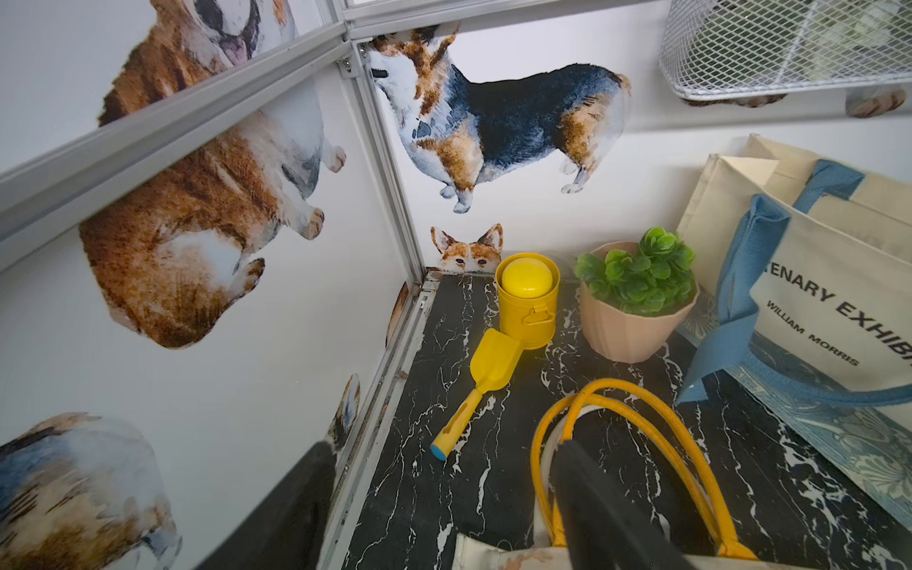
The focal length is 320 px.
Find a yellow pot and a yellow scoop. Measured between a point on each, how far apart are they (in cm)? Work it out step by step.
Yellow pot: pixel (527, 315), depth ~ 45.3 cm
Yellow scoop: pixel (495, 359), depth ~ 48.5 cm
Difference across the image ~ 7.7 cm
Depth difference = 48.5 - 45.3 = 3.2 cm
Distance = sqrt(difference across the image**2 + depth difference**2) = sqrt(7.7**2 + 3.2**2) = 8.3 cm
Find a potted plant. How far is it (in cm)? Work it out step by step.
Position in the image: (638, 288)
Edges: (632, 242), (645, 359)
Size in the image = sqrt((645 - 632)**2 + (359 - 242)**2) = 118 px
Actual size ~ 15.2 cm
Distance = focal length * actual size / size in the image = 320 * 15.2 / 118 = 41.2 cm
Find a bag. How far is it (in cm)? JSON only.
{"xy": [805, 264], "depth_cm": 30.2}
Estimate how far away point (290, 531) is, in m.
0.07
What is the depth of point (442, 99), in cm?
46.0
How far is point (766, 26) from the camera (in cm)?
24.5
